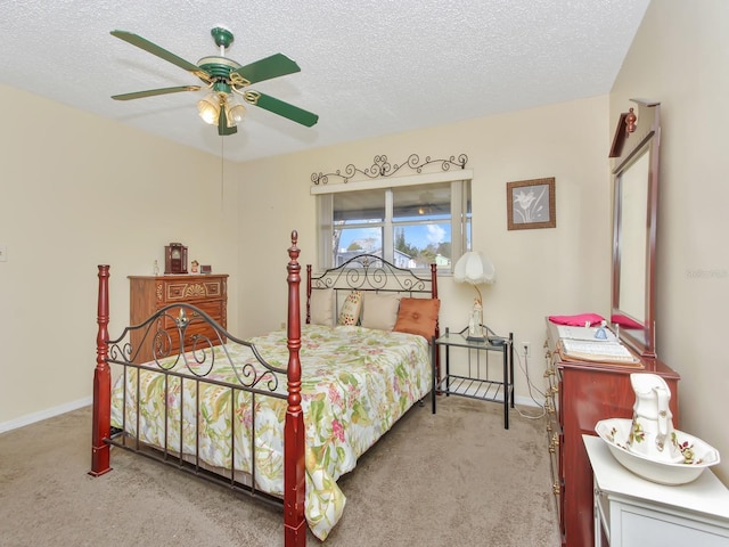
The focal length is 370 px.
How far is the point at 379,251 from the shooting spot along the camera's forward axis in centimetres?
407

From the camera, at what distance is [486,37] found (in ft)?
7.39

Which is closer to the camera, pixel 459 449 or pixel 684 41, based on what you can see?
pixel 684 41

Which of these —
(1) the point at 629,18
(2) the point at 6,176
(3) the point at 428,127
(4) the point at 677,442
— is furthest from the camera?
(3) the point at 428,127

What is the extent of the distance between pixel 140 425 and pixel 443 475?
71.4 inches

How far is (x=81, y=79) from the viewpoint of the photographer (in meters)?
2.75

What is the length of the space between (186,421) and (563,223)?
3139 millimetres

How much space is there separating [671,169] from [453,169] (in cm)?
211

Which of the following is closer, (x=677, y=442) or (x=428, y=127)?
(x=677, y=442)

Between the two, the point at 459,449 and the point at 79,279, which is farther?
the point at 79,279

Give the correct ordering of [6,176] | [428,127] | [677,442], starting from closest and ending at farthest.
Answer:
[677,442]
[6,176]
[428,127]

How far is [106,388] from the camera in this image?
2.22 metres

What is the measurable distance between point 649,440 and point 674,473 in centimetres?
10

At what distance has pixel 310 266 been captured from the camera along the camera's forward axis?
428 cm

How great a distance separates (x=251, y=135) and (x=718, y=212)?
3798 mm

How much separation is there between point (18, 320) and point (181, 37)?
2.52 m

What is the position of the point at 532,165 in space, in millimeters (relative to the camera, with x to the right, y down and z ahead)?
(1485, -951, 3281)

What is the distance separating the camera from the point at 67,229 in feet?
10.6

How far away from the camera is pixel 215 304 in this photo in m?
4.07

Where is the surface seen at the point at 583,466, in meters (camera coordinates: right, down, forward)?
(0.86, 0.76, 1.46)

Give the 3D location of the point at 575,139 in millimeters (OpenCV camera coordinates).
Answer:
(1773, -1123, 3115)

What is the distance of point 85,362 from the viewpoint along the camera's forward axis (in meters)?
3.36

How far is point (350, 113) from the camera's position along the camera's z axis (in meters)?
3.37
